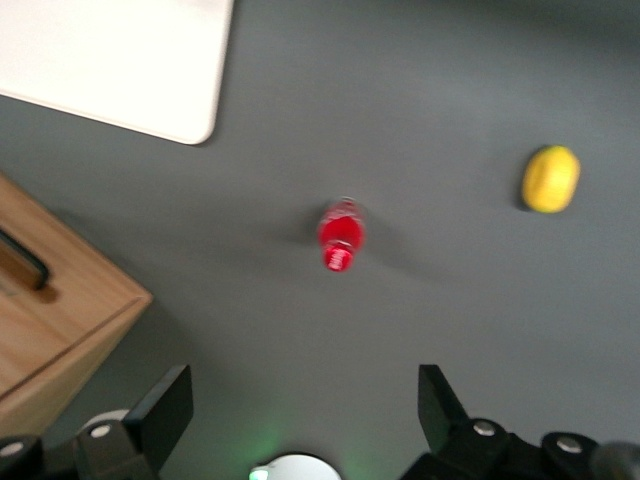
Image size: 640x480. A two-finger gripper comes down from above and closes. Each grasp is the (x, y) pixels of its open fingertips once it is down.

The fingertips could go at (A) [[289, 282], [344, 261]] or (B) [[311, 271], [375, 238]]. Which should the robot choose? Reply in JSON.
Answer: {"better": "B", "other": "finger_hits_object"}

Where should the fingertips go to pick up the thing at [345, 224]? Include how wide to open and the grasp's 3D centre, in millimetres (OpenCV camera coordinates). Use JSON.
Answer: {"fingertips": [[316, 239], [367, 248]], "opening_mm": 54, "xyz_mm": [18, 4, 407]}

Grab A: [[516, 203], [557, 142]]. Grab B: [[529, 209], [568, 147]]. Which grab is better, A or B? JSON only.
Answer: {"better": "B", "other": "slips"}

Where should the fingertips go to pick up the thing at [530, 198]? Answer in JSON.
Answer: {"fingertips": [[525, 208], [571, 150]]}

